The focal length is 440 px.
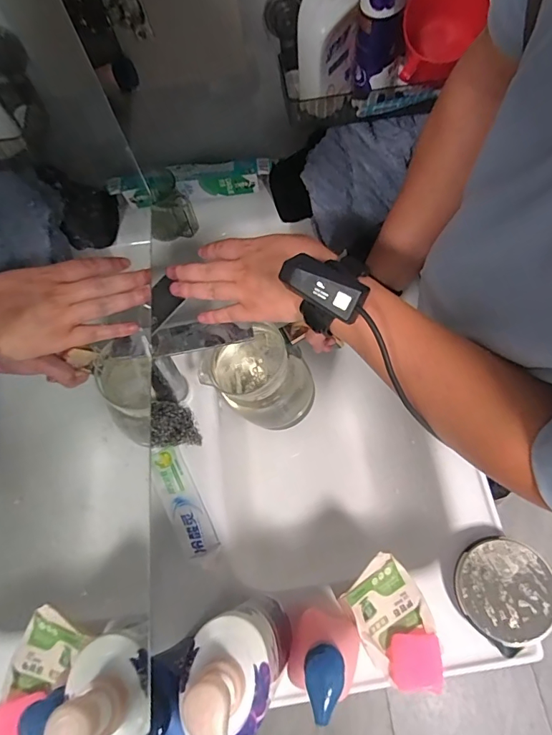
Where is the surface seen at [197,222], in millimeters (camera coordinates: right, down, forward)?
(-133, -251, 755)

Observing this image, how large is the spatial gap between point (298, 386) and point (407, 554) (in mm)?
264

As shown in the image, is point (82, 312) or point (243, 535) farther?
point (243, 535)

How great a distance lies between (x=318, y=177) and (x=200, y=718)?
0.600 metres

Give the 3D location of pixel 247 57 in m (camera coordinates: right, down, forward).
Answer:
(-0.038, -0.424, 0.587)

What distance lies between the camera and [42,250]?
0.651 m

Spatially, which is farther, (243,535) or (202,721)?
(243,535)

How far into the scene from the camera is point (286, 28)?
564 millimetres

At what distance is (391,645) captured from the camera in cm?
49.5

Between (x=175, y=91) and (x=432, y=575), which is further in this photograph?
(x=175, y=91)

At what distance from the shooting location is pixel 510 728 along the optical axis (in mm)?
1101

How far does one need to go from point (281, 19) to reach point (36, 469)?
2.356ft

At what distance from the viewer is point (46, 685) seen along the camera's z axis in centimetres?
51.5

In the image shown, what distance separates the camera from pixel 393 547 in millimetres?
566

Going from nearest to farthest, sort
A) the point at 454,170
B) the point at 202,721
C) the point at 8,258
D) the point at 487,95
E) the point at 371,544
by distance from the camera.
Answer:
the point at 202,721 → the point at 487,95 → the point at 454,170 → the point at 371,544 → the point at 8,258

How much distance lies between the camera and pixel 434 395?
336 millimetres

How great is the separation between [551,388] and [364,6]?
47.8 cm

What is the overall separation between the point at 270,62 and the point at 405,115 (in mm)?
207

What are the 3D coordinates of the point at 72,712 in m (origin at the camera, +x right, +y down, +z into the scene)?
(-0.127, 0.216, 0.286)

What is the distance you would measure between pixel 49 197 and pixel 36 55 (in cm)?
21.7

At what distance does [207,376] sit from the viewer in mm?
590

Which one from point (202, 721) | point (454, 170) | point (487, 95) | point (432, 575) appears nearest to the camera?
point (202, 721)

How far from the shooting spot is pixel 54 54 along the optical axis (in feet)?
1.902
